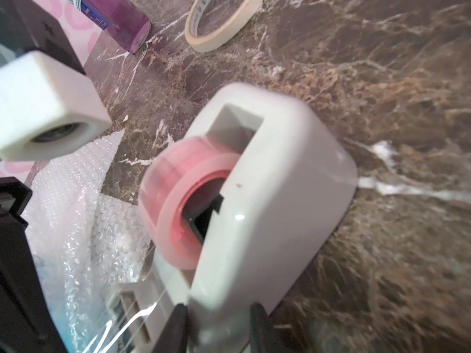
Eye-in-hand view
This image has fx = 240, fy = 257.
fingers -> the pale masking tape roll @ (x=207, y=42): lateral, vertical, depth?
1.1 centimetres to the left, 9.4 centimetres up, 17.0 centimetres forward
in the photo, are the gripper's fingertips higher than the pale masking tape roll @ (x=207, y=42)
no
